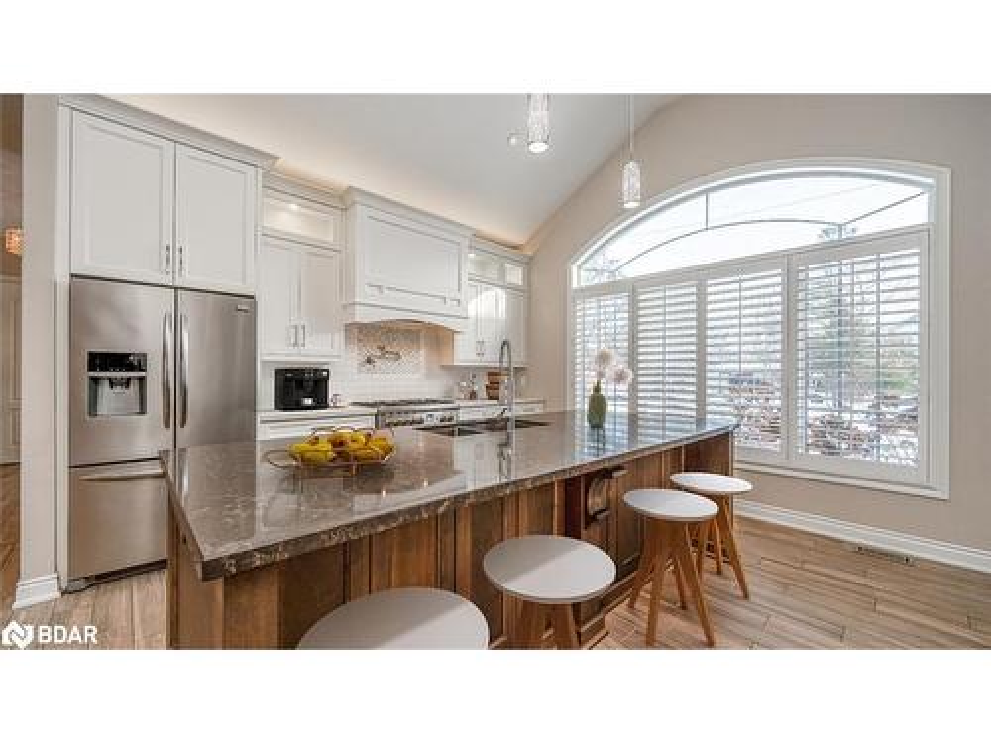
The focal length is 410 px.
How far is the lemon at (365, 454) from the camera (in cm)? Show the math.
Edge pixels: (352, 456), (383, 454)
Physical span ≈ 8.9 cm
Span in pixels = √((383 - 352)² + (456 - 454)²) = 31 px
Depth = focal length × physical span / span in pixels = 410 × 8.9 / 31 = 117.7 cm
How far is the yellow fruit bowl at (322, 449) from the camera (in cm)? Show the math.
Edge pixels: (265, 453), (389, 459)
Physical span ≈ 35.1 cm
Span in pixels = √((389 - 265)² + (459 - 453)²) = 124 px
Depth = focal length × physical span / span in pixels = 410 × 35.1 / 124 = 116.1 cm
